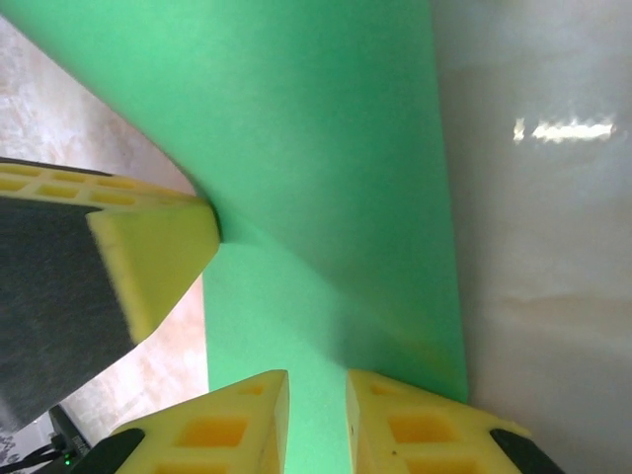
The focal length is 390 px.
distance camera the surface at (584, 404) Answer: About 6.1 centimeters
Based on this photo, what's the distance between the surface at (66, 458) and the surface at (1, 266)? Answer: About 39.3 centimeters
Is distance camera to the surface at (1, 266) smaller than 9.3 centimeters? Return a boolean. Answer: True
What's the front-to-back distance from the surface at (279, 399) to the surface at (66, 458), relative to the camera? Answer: About 28.2 centimeters
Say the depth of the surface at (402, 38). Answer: About 6.3 centimeters
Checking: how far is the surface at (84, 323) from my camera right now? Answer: About 7.8 centimeters
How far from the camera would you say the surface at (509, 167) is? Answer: About 6.0 centimeters
